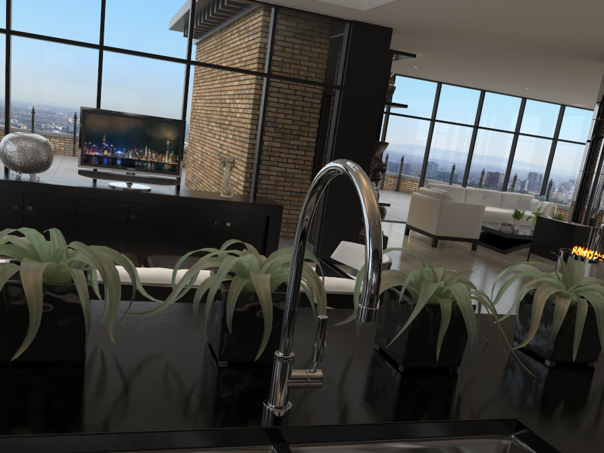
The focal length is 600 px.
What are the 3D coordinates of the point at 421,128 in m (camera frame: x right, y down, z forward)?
(2.31, -1.88, 11.79)

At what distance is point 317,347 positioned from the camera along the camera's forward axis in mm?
935

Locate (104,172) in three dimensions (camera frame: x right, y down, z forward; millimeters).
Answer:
(-1913, -520, 5858)

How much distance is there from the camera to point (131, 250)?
586cm

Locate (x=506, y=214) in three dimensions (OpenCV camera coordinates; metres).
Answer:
(3.95, -0.23, 11.63)

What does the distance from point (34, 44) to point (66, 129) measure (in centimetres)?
82

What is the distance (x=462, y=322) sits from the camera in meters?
1.23

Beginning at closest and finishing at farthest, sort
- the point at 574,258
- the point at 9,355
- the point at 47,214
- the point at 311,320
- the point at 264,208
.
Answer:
1. the point at 9,355
2. the point at 311,320
3. the point at 47,214
4. the point at 264,208
5. the point at 574,258

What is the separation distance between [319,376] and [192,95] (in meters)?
5.87

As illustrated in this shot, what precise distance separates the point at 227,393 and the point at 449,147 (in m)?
11.6

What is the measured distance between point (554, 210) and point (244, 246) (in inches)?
318

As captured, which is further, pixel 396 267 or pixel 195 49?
pixel 396 267

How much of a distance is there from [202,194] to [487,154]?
7917 mm

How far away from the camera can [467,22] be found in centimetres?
607

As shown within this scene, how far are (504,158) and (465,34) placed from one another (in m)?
6.35

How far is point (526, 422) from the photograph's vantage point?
3.42ft

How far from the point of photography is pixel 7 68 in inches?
229

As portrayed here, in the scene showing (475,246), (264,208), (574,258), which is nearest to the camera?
(264,208)

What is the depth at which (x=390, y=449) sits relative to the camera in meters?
0.98

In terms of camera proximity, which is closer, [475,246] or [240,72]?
[240,72]

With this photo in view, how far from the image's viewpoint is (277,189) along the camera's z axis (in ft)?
22.8

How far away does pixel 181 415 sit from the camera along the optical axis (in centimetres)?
90

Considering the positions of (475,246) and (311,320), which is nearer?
(311,320)
